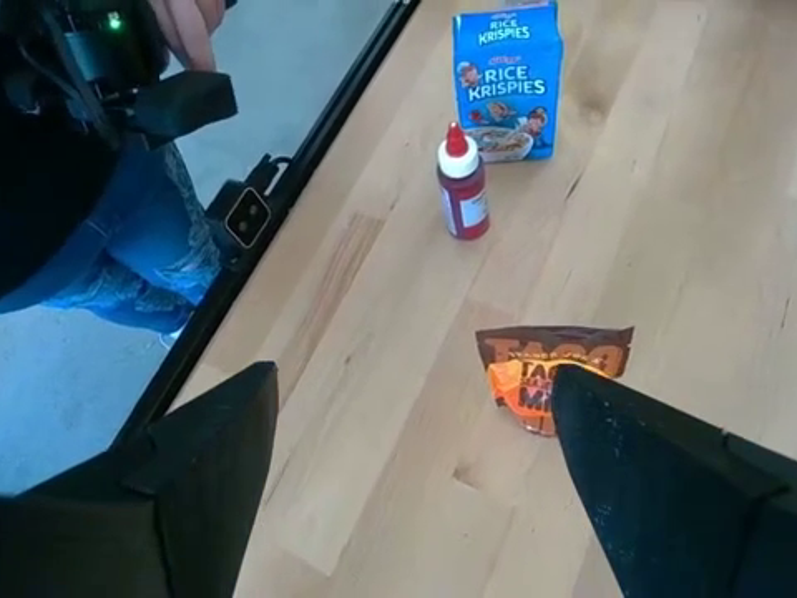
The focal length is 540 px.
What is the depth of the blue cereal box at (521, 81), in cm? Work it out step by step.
True size ≈ 7.4 cm
Edge pixels: (455, 87), (558, 79)
Size in the image = √((558 − 455)² + (87 − 79)²) = 103 px
Distance = focal length × true size ÷ size in the image = 540 × 7.4 ÷ 103 = 38.8 cm
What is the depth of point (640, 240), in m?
0.413
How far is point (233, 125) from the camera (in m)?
1.811
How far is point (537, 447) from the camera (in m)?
0.370
